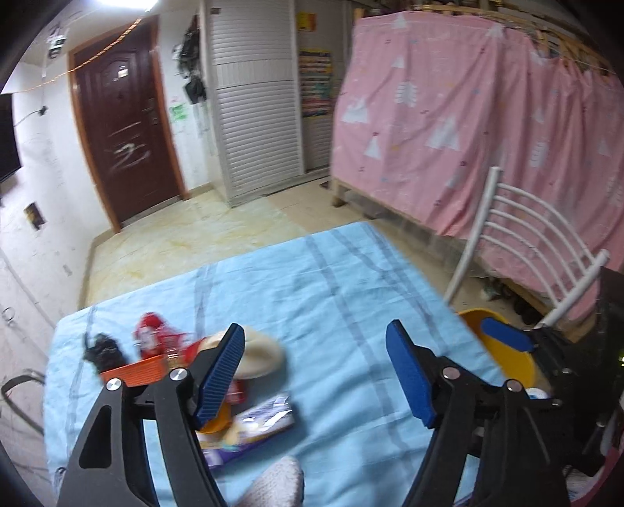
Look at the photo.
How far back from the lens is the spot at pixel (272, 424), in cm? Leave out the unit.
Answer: 15.3
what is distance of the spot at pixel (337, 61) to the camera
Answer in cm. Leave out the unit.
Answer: 164.5
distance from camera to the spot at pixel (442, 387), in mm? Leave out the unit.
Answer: 64
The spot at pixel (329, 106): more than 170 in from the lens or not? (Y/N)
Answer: N
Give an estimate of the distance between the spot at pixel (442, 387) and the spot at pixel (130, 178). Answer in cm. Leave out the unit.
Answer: 258.5
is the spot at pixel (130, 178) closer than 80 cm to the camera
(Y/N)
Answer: N
